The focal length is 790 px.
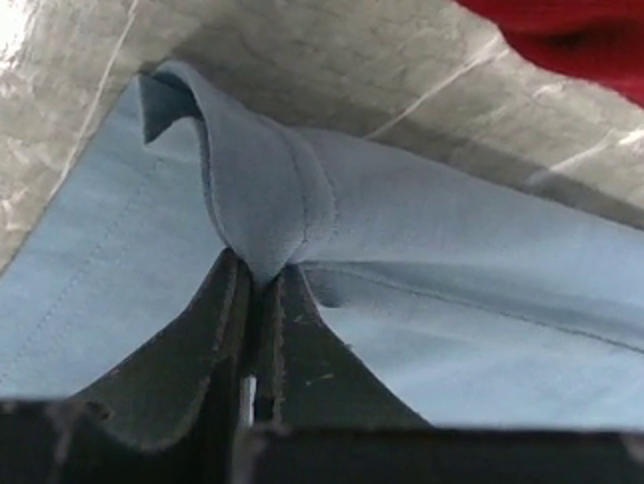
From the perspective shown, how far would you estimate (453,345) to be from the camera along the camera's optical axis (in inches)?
9.95

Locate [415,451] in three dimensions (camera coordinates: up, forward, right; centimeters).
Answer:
(-0.9, 3.4, 0.4)

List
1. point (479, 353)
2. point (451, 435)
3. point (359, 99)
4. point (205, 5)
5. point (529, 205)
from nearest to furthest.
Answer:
point (451, 435)
point (205, 5)
point (359, 99)
point (529, 205)
point (479, 353)

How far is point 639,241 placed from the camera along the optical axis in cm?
24.9

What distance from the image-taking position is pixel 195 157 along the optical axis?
199 mm

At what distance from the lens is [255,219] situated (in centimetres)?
16.4

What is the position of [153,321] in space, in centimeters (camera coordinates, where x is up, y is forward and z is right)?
(-2.2, 22.5, -4.8)

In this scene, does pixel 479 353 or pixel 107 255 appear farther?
pixel 479 353

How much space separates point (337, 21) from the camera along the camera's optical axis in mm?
188

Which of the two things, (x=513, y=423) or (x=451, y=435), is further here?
(x=513, y=423)

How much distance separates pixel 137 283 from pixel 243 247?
7.2 centimetres

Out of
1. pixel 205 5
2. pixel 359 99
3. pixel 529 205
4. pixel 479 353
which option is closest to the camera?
pixel 205 5

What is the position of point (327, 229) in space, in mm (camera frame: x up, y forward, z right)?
(3, 196, 1)

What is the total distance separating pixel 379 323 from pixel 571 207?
6.8 cm

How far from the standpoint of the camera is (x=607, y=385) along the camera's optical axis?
28.7 centimetres

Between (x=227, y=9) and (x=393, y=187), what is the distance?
0.203 ft

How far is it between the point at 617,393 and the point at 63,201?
20.6 cm

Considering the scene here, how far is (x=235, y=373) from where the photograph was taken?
90 mm

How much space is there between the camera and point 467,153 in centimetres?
21.9

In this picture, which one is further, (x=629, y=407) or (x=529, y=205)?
(x=629, y=407)

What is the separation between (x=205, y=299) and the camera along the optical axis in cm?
11.7

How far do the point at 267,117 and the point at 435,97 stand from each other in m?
0.049
